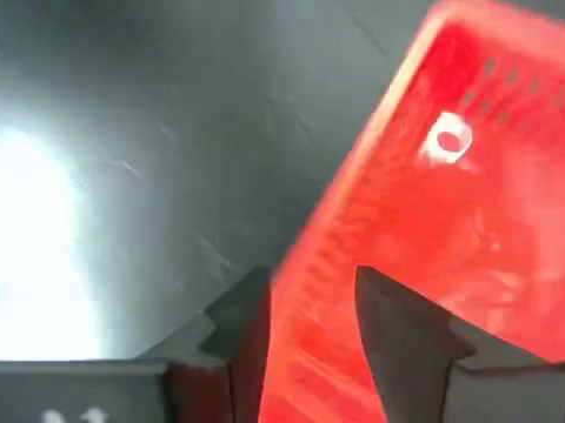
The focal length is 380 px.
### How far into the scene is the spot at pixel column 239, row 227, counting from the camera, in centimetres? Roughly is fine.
Roughly 19 centimetres.

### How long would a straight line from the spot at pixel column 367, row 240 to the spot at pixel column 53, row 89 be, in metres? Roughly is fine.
Best guess: 0.19 metres.

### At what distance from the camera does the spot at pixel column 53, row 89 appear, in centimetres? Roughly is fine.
Estimated at 22 centimetres.

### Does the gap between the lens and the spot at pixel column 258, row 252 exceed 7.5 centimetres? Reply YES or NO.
YES

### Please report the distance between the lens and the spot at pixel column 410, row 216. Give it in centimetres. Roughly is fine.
Around 16 centimetres.

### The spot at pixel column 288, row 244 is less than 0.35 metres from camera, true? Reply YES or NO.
YES

